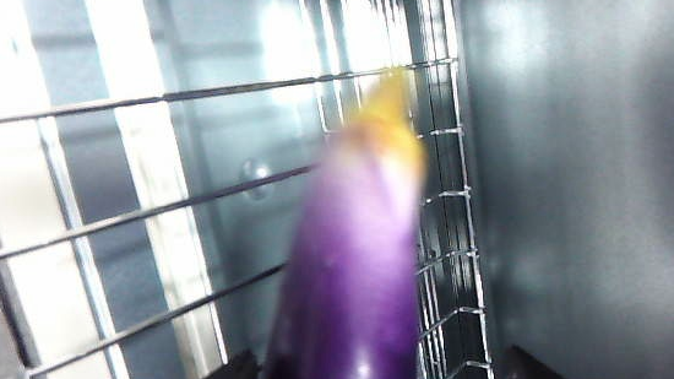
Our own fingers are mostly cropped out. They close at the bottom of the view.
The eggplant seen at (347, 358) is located 0.5 inches from the end effector's fingertips.
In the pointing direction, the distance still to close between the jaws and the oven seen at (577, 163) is 5.6 inches.
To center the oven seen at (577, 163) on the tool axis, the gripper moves 3.5 inches right and 0.4 inches up.
